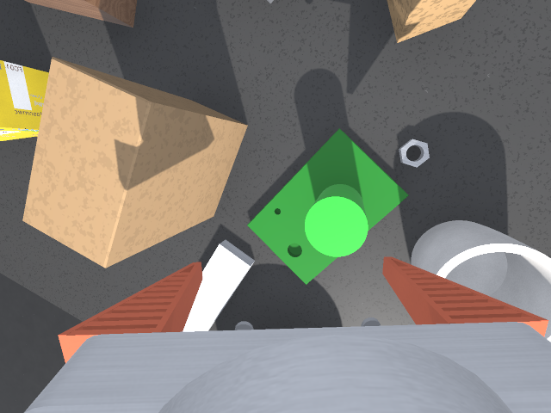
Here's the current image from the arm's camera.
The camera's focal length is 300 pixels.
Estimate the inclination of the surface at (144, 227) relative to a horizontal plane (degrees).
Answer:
around 90 degrees
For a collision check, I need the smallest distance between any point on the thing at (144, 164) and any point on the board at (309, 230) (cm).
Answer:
around 3.0 centimeters
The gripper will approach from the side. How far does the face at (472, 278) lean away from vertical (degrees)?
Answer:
around 90 degrees
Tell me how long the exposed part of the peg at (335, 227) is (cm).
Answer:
around 5.8 centimeters
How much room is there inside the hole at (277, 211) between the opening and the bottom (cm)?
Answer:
around 0.6 centimeters
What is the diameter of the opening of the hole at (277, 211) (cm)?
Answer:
around 0.5 centimeters
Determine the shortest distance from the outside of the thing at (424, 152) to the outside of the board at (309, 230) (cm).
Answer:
around 1.2 centimeters
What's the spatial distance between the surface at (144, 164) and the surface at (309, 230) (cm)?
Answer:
around 8.6 centimeters
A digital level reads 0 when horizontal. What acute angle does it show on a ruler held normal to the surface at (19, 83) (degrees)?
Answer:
around 0 degrees
